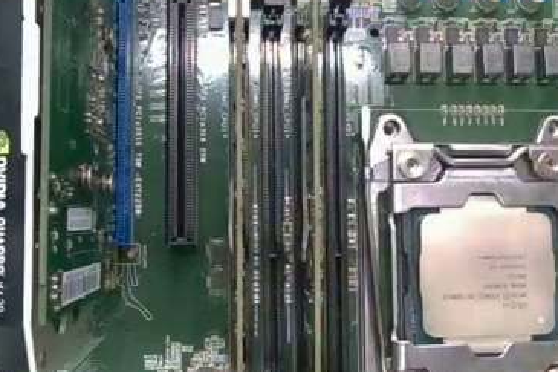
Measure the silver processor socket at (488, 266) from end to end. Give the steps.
Actual size ≈ 4.7 cm
Edges: (488, 196), (488, 345)
Apparent size = 345 − 196 = 149 px
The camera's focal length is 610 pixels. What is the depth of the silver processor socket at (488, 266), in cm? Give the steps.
Distance = focal length × actual size / apparent size = 610 × 4.7 / 149 = 19.2 cm
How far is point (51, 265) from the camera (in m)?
0.123
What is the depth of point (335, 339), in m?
0.191
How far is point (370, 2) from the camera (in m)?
0.201
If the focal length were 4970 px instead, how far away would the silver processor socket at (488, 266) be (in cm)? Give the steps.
Distance = focal length × actual size / apparent size = 4970 × 4.7 / 149 = 156.8 cm
